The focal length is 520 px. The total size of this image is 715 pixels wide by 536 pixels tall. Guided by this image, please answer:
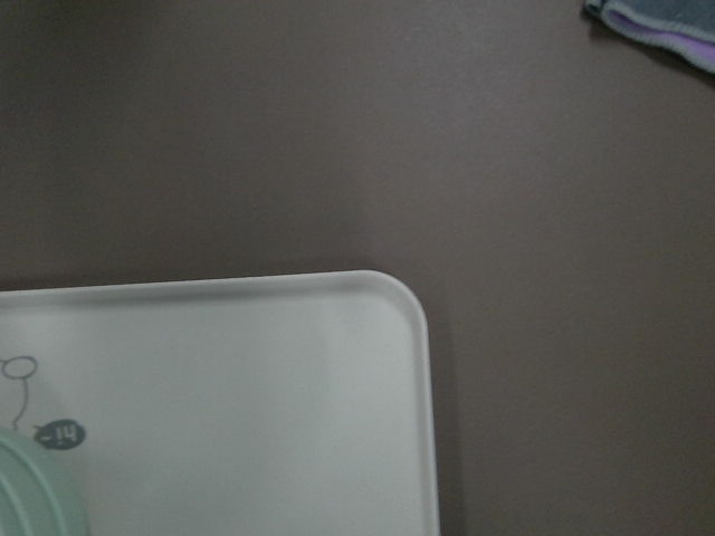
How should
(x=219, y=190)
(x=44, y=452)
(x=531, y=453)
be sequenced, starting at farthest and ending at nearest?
(x=219, y=190) > (x=531, y=453) > (x=44, y=452)

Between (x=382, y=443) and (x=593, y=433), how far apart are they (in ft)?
0.38

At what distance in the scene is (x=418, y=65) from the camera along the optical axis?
1.034ft

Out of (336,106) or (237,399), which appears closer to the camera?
(237,399)

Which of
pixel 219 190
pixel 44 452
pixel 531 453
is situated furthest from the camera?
pixel 219 190

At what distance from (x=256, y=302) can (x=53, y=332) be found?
0.12 meters

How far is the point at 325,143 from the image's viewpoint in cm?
30.8

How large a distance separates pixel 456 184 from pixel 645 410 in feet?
0.54

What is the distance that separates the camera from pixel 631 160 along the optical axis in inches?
12.10

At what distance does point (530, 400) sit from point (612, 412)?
46 mm

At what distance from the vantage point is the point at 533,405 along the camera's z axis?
0.939 feet

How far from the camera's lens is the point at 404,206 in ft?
0.99

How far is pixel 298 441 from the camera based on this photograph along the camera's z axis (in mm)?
281

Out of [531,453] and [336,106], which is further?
[336,106]

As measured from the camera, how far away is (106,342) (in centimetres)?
28.8

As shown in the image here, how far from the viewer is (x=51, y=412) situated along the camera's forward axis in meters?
0.28

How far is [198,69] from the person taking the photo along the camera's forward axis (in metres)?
0.31

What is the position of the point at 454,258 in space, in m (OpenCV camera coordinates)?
(0.055, -0.005, 0.298)

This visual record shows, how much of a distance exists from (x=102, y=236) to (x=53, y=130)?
0.240 ft

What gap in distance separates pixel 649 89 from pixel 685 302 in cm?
13.0

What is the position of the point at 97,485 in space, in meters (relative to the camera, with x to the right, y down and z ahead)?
(-0.141, 0.118, 0.278)

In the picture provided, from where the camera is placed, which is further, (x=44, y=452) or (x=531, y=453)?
(x=531, y=453)

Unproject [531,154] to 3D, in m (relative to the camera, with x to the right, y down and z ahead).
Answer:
(0.103, -0.067, 0.308)
